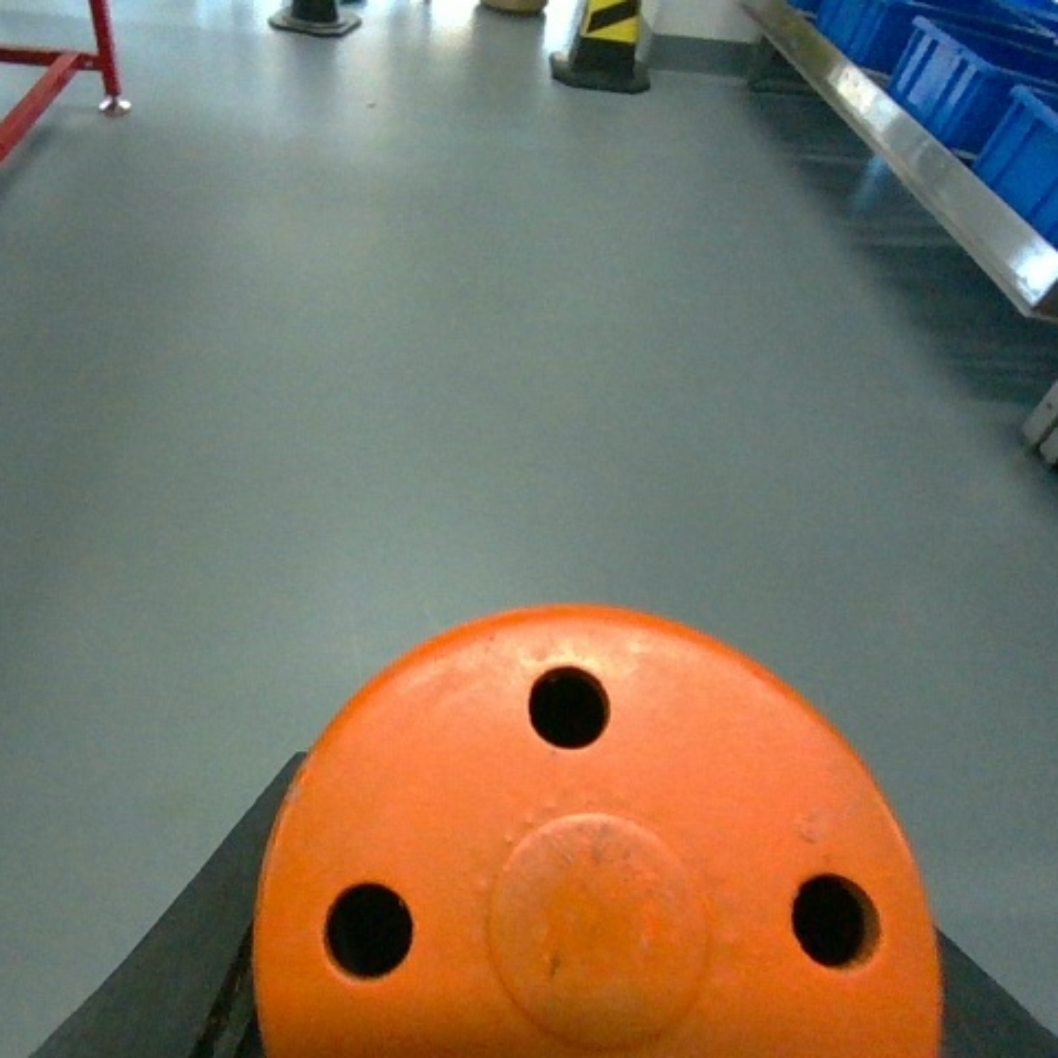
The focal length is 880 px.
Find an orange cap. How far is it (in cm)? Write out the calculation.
Position in the image: (578, 836)
Edge pixels: (274, 832), (900, 832)
Span in pixels = 900 - 274 = 626 px
True span ~ 5.0 cm
Distance = focal length * true span / span in pixels = 880 * 5.0 / 626 = 7.0 cm
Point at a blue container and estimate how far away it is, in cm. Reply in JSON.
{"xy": [1048, 159], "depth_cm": 163.6}
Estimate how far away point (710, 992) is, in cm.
6.6
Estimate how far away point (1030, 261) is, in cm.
159.9
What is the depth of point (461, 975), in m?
0.068
